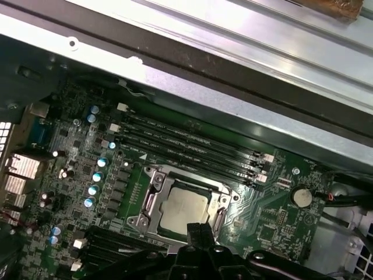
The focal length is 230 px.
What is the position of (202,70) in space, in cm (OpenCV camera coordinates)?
(0.6, -2.6, 8.3)

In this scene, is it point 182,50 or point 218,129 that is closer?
point 182,50

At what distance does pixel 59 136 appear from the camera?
0.226m

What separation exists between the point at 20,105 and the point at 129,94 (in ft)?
0.299

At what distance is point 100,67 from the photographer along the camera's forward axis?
82mm

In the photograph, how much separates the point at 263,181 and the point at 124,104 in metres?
0.149

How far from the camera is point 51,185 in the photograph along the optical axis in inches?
8.94

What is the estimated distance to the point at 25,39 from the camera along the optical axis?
0.264 feet

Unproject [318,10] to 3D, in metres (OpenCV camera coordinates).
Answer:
(0.149, -0.148, 0.257)

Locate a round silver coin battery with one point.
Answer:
[301,197]

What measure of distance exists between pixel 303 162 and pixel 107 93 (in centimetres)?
21.3

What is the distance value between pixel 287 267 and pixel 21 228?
0.790 ft

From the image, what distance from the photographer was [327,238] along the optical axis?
26.2 cm

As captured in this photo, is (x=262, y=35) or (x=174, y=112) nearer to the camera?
(x=174, y=112)

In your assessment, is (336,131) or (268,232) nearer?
(336,131)

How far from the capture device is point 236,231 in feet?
0.789

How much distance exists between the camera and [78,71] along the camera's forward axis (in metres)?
0.170

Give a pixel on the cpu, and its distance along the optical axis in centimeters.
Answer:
(183, 210), 22.8 centimeters

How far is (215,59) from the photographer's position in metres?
0.083
